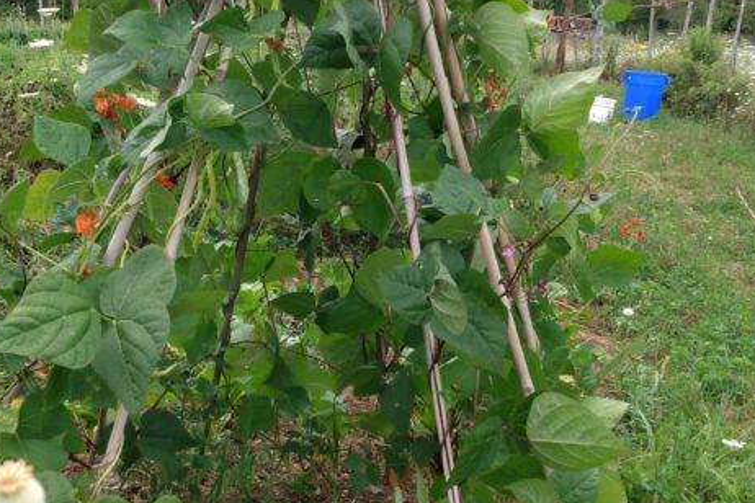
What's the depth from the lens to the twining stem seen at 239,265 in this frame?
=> 222 centimetres.
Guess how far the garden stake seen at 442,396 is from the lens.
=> 207 centimetres.
